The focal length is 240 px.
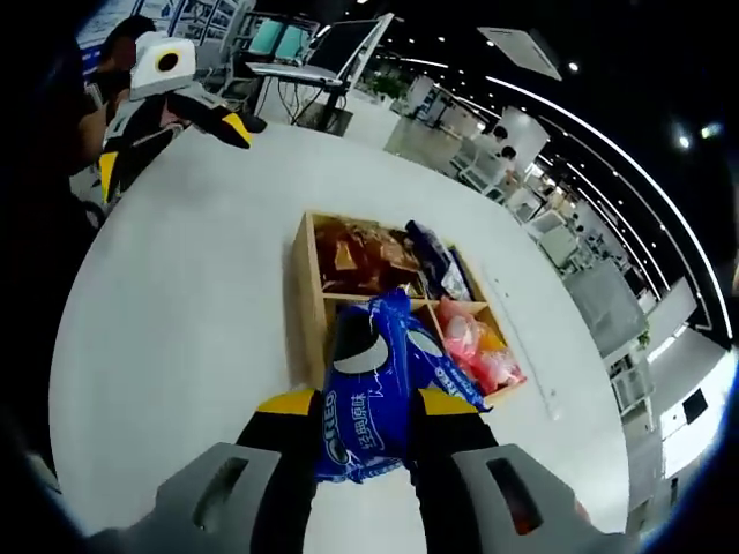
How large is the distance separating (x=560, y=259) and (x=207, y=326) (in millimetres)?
5664

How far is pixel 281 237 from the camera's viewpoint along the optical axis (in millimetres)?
252

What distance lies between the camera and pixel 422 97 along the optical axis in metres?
4.344

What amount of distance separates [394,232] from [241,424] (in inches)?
9.22

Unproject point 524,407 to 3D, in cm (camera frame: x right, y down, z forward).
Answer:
(20.8, 16.7, 23.9)

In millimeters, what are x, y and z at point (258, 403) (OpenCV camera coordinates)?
(-76, 85, 142)

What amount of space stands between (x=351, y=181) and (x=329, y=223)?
0.703 ft

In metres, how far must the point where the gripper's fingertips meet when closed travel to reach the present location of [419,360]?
0.035

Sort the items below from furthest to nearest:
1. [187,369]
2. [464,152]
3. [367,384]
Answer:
1. [464,152]
2. [187,369]
3. [367,384]

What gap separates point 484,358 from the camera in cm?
18.9

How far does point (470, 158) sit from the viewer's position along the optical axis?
280.5 cm

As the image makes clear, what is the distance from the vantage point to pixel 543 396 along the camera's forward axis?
267 millimetres

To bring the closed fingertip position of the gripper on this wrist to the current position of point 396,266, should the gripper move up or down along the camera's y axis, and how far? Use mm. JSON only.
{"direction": "up", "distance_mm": 67}

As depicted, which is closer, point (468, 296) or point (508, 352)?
point (508, 352)

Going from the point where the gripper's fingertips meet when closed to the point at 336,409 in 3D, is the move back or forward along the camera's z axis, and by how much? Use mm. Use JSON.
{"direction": "back", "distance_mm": 43}

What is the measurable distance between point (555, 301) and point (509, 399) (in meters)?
0.471

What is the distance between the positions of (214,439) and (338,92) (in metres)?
0.927

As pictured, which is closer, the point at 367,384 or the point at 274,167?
the point at 367,384

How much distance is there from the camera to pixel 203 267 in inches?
7.32

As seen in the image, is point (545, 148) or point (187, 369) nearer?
point (187, 369)

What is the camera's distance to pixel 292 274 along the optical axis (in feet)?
0.744

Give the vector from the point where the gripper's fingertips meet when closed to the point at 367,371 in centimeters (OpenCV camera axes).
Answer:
(-1.1, -1.8, -3.0)

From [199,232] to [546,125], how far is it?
6.395 m

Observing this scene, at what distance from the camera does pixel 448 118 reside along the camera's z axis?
442.1 cm

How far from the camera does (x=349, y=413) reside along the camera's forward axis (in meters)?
0.082

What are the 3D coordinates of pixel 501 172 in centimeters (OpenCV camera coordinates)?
(166.8, -135.3, 246.5)

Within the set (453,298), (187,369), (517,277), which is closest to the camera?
(187,369)
